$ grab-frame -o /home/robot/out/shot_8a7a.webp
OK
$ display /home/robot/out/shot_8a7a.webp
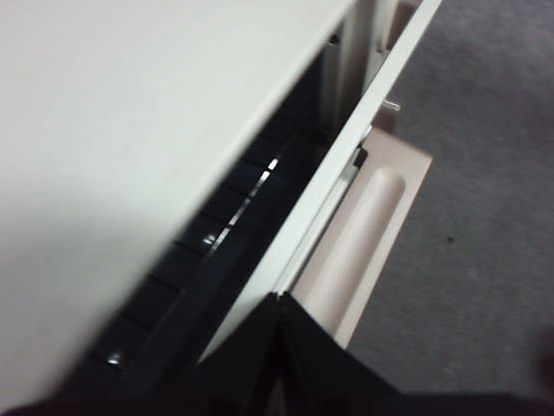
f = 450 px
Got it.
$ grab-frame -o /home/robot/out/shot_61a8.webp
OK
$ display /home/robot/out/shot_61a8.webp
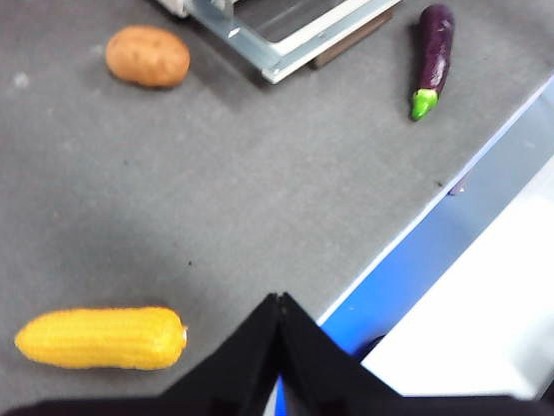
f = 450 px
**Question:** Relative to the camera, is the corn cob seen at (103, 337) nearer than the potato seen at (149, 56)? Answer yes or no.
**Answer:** Yes.

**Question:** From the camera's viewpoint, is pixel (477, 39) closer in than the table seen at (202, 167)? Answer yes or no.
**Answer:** No.

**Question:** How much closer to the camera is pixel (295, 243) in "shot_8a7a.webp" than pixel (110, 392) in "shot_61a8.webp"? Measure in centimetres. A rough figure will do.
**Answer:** 23cm.

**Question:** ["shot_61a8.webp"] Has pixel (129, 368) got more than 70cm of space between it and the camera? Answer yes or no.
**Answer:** No.

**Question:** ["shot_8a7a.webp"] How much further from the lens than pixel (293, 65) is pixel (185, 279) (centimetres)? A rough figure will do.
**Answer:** 5cm.

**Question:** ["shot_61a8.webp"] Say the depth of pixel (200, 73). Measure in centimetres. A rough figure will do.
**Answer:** 54cm.

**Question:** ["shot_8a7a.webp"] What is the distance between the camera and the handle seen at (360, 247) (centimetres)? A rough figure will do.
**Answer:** 17cm.

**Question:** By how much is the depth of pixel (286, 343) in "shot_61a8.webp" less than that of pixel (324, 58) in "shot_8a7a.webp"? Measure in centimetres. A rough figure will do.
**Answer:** 8cm.

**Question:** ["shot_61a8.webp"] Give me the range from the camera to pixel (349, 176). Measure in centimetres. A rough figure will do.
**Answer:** 48cm.

